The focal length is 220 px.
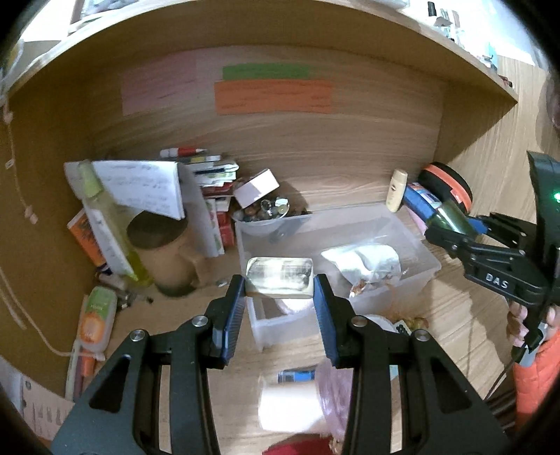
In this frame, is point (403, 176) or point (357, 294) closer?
point (357, 294)

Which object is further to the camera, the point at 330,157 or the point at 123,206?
the point at 330,157

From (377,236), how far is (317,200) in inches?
6.07

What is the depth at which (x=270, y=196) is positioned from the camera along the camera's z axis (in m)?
0.386

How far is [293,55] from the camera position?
0.929 ft

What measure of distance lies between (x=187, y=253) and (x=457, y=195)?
1.648 ft

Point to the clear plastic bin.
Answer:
(413,245)

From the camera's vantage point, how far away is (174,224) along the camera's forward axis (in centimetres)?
24.6

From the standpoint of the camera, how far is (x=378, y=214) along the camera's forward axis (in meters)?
0.356

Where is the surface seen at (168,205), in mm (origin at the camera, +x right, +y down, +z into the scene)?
(-123, -23, 214)

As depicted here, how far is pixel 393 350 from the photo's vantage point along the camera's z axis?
63mm

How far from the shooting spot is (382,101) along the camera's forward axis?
35.3 cm

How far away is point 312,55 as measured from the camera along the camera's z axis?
285mm

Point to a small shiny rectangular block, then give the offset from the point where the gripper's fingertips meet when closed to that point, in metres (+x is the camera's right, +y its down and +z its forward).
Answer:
[279, 277], offset (0.000, -0.003, 0.002)

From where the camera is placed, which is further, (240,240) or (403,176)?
(403,176)

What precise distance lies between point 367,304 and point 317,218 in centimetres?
15.3

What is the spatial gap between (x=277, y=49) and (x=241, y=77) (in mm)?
80

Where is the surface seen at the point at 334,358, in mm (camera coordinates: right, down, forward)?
(20, 48, 66)

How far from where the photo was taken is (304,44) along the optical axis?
266 millimetres
